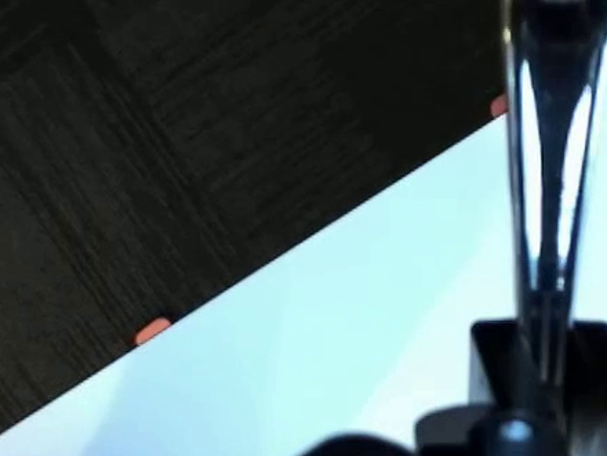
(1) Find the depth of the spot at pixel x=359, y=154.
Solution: About 94.8 cm.
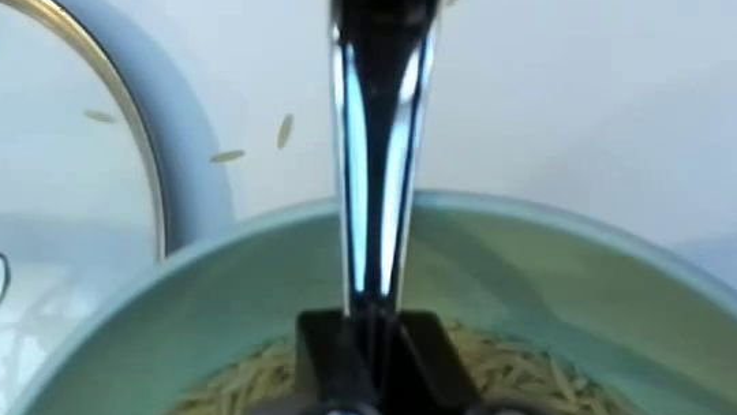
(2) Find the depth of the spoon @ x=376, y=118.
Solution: About 16.0 cm.
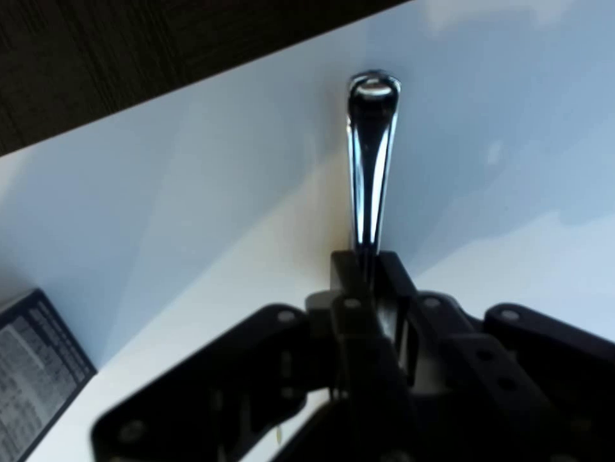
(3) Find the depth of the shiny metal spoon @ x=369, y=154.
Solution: About 15.8 cm.
